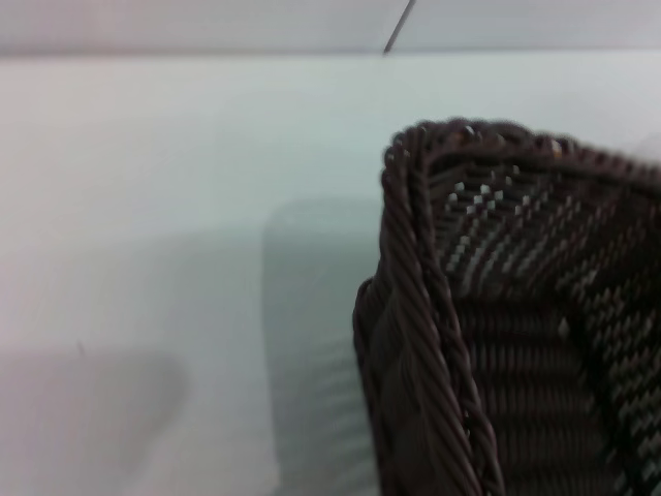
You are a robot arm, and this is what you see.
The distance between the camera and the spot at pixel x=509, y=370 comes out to 370 millimetres.
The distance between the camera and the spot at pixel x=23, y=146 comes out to 356 millimetres.
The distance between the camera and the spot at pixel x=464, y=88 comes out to 473 millimetres.
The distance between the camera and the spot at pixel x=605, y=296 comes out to 393 millimetres.
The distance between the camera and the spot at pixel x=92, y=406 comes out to 303 millimetres.
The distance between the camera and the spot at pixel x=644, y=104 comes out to 538 millimetres.
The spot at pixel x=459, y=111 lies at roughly 462 millimetres from the camera.
